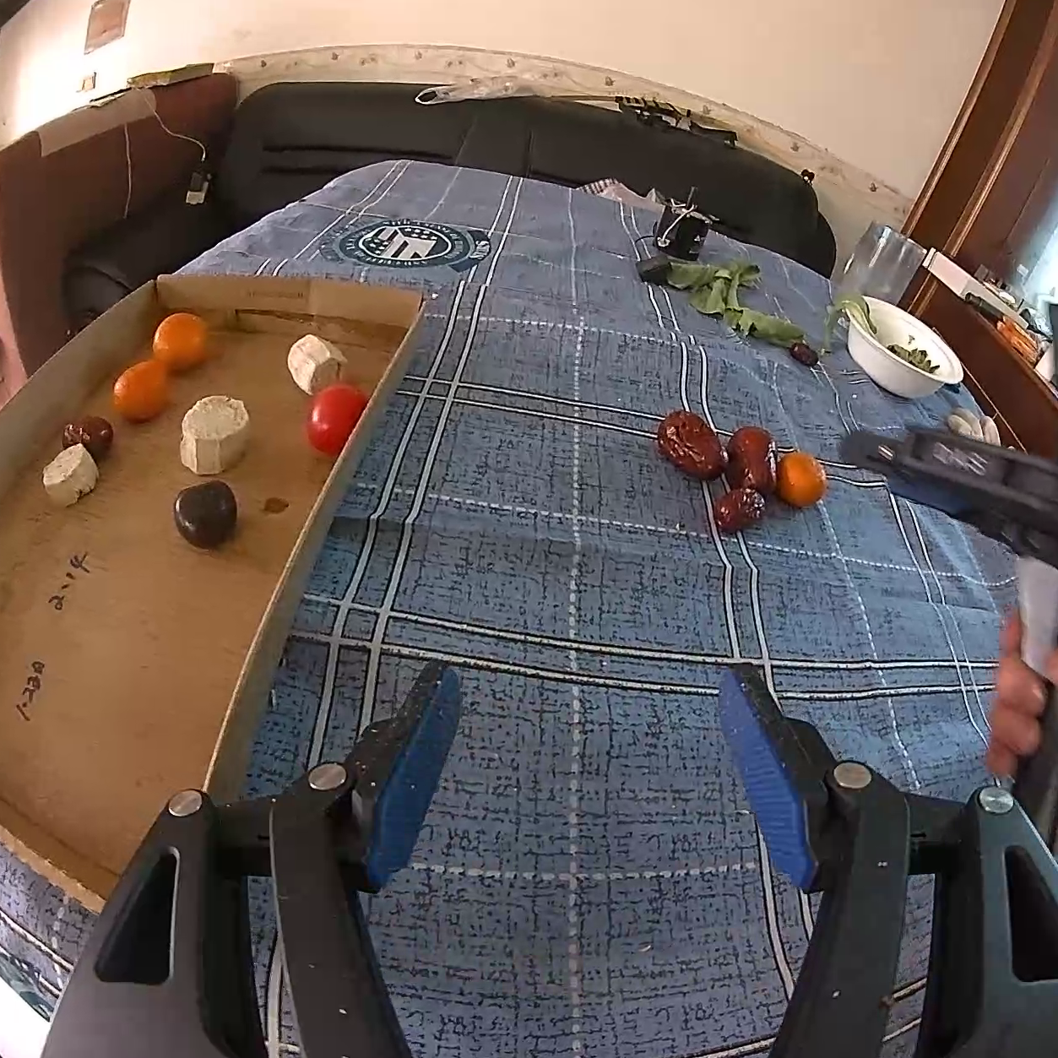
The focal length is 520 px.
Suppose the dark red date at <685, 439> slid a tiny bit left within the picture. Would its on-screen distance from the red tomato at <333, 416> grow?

No.

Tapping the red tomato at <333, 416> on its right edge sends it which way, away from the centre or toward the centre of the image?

Away from the centre.

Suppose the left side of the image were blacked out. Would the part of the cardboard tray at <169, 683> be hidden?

Yes.

